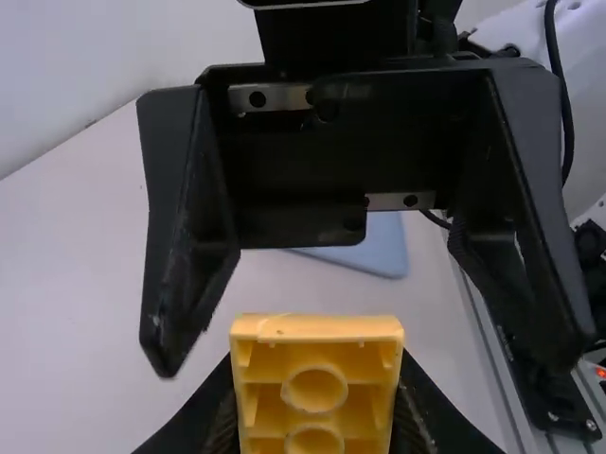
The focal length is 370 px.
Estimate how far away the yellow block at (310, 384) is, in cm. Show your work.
Actual size ~ 3.2 cm
Edge pixels: (234, 384), (398, 384)
Size in the image = 398 - 234 = 164 px
Depth = focal length * actual size / size in the image = 370 * 3.2 / 164 = 7.2 cm
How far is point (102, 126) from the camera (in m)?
0.67
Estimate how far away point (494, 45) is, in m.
0.21
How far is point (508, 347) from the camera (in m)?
0.46
